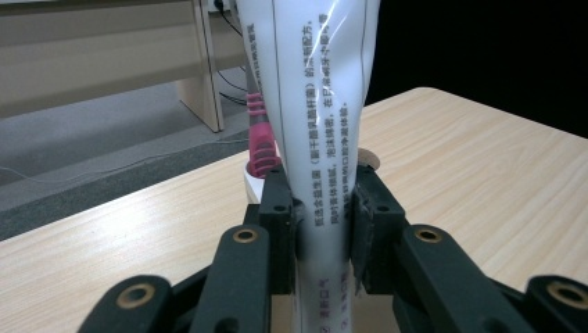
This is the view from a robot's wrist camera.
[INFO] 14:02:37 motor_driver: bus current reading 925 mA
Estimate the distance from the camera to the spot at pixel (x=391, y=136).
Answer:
~35.6cm
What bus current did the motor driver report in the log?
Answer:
The motor driver reported a bus current of 925 mA.
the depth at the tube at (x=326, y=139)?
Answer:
~8.0cm
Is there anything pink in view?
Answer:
Yes, there is.
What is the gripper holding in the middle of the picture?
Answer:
It is a white tube with Chinese writing printed on it, which looks like toothpaste.
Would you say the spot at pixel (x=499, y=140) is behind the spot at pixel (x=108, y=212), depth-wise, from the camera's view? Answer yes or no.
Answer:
yes
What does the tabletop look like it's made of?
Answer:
It seems to be made of light-coloured wood or a wood-look laminate.
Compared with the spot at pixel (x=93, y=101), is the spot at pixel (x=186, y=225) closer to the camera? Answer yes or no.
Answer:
yes
